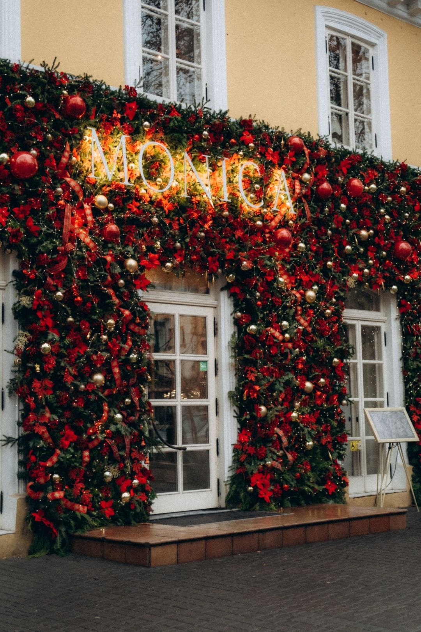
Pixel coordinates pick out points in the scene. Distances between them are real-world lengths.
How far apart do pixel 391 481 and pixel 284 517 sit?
2.84 m

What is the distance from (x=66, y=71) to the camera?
7398 mm

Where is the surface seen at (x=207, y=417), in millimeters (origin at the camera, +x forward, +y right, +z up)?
(8391, -30, -1037)

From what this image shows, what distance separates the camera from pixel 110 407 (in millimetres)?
7219

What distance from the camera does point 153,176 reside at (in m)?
7.84

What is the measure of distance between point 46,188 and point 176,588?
11.5ft

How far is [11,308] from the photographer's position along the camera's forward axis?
22.5 feet

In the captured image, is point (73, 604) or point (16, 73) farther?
point (16, 73)

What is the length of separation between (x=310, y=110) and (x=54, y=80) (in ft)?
11.7

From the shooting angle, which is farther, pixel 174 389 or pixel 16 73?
pixel 174 389

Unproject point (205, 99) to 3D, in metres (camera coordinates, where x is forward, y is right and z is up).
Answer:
(8.59, -0.06, 2.27)

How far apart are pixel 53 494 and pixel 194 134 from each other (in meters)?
3.77

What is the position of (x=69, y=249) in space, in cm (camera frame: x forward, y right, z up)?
(701, -121, 57)

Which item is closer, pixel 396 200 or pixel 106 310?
pixel 106 310

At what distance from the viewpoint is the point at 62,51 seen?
291 inches

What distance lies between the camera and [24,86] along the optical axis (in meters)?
6.92

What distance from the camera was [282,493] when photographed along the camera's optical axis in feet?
27.8

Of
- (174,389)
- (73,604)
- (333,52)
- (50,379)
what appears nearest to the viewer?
(73,604)

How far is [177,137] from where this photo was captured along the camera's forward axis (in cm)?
802

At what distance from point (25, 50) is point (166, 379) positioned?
3.31 m

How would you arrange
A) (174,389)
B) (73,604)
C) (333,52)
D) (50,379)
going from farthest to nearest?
(333,52) > (174,389) > (50,379) > (73,604)

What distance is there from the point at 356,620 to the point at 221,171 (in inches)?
199

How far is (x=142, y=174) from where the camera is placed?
25.1 feet
